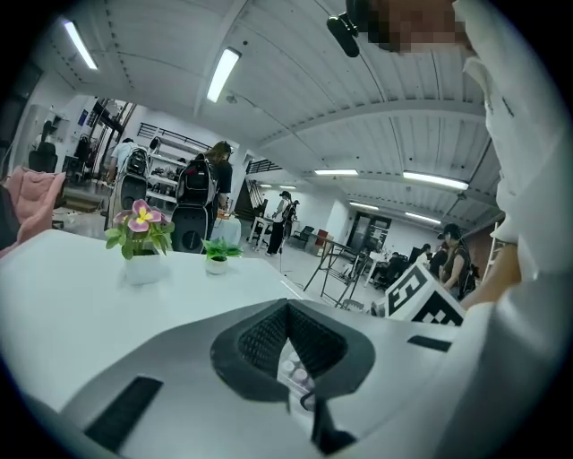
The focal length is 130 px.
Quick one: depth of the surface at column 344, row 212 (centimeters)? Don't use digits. Four hundred ninety-three centimetres.
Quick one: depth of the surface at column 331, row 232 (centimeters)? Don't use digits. Four hundred eighty-one centimetres.
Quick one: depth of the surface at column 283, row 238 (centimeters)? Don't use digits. Three hundred twenty-six centimetres.
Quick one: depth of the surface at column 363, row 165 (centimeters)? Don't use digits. Two hundred ninety-eight centimetres.
